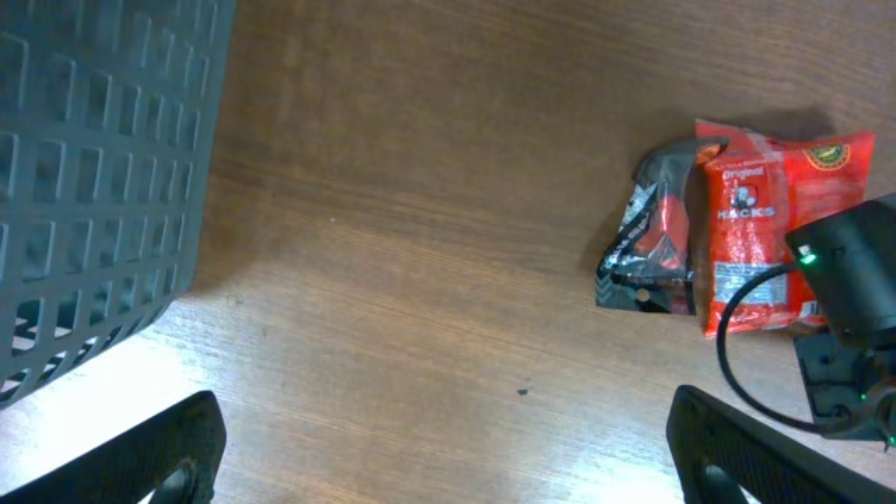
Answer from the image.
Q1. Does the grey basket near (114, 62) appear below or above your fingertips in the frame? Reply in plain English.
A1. The grey basket near (114, 62) appears above the fingertips in the frame.

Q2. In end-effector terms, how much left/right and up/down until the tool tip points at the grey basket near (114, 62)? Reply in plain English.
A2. Correction is 167mm to the left and 59mm up.

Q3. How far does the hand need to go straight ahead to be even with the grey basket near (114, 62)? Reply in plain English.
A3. That'd be 172mm.

